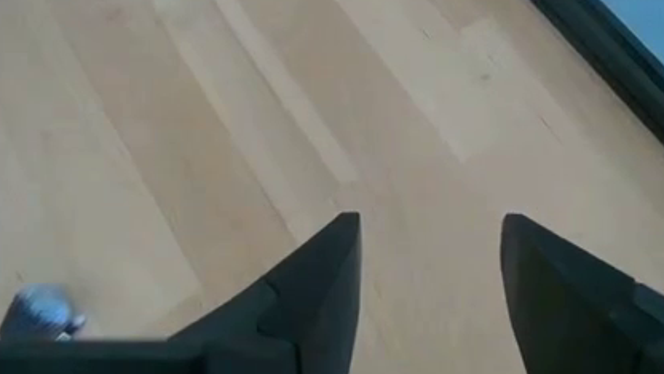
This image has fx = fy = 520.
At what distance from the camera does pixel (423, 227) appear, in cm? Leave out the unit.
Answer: 26.6
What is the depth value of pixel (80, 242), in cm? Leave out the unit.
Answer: 26.6
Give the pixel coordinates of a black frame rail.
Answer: (624, 64)
